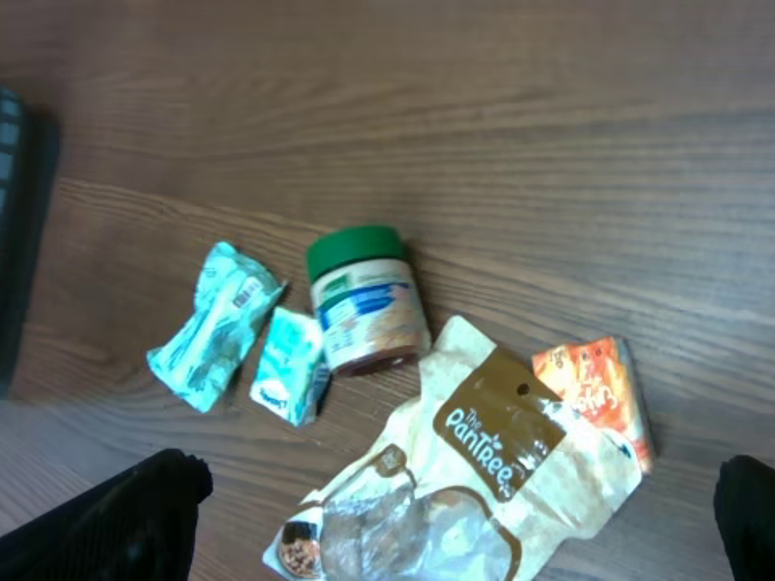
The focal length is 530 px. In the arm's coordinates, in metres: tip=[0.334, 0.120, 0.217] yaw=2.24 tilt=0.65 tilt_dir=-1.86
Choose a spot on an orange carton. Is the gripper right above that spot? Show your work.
Orange carton: pixel (586, 372)
Going straight down, the gripper lands at: (620, 385)
Error right in the picture ≈ -0.019 m
Error up in the picture ≈ 0.007 m
Picture right, in the arm's axes = (cos(yaw), sin(yaw)) = (cos(2.24), sin(2.24)) = (-0.620, 0.784)
Picture up, in the arm's axes = (-sin(yaw), cos(yaw)) = (-0.784, -0.620)
Move = error right × picture right + error up × picture up = -0.019 × (-0.620, 0.784) + 0.007 × (-0.784, -0.620) = (0.006, -0.019) m
New position = tip + move = (0.334, 0.120) + (0.006, -0.019) = (0.340, 0.101) m
Length of the move = √(0.006² + (-0.019)²) = 0.01992 m
Lined up (within 0.02 m)? 0.01992 < 0.02, so yes
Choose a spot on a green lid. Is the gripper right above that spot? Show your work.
Green lid: pixel (364, 242)
Going straight down, the gripper lands at: (620, 385)
Error right in the picture ≈ -0.152 m
Error up in the picture ≈ 0.083 m
Picture right, in the arm's axes = (cos(yaw), sin(yaw)) = (cos(2.24), sin(2.24)) = (-0.620, 0.784)
Picture up, in the arm's axes = (-sin(yaw), cos(yaw)) = (-0.784, -0.620)
Move = error right × picture right + error up × picture up = -0.152 × (-0.620, 0.784) + 0.083 × (-0.784, -0.620) = (0.029, -0.171) m
New position = tip + move = (0.334, 0.120) + (0.029, -0.171) = (0.363, -0.051) m
Length of the move = √(0.029² + (-0.171)²) = 0.173 m
Lined up (within 0.02 m)? 0.173 ≥ 0.02, so no
